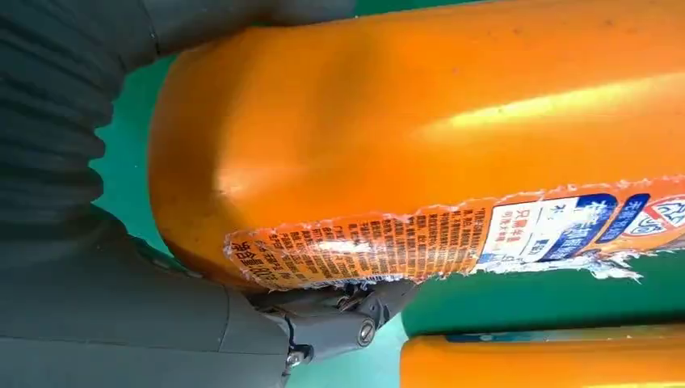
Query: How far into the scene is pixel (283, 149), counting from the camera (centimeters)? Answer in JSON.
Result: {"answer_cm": 7.6}
